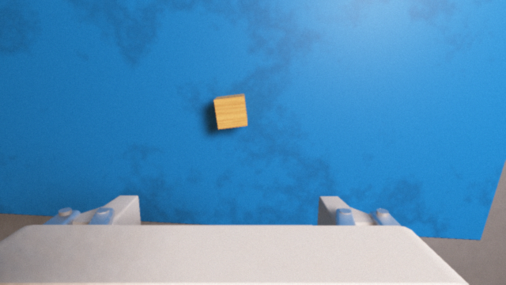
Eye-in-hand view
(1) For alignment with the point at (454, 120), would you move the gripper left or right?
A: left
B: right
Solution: B
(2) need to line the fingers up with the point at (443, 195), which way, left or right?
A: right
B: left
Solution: A
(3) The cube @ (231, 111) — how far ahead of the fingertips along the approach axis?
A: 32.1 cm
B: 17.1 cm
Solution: B
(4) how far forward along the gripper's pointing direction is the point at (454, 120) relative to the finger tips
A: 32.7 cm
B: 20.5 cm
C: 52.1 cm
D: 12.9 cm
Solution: B
